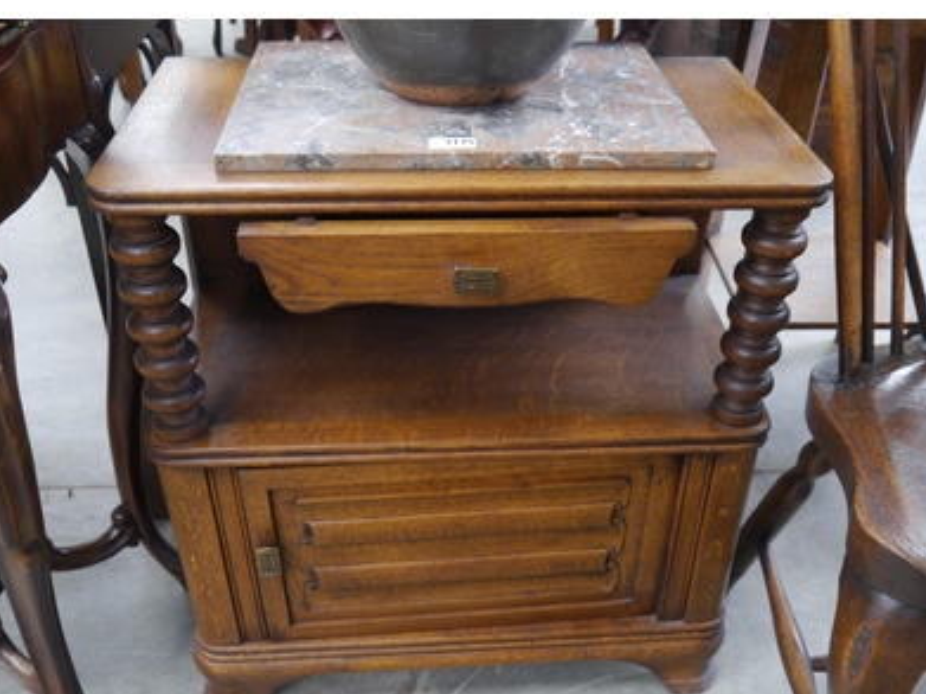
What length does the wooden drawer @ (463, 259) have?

Around 1.3 ft.

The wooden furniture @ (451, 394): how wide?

Around 2.1 ft.

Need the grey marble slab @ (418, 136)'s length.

Around 1.4 ft.

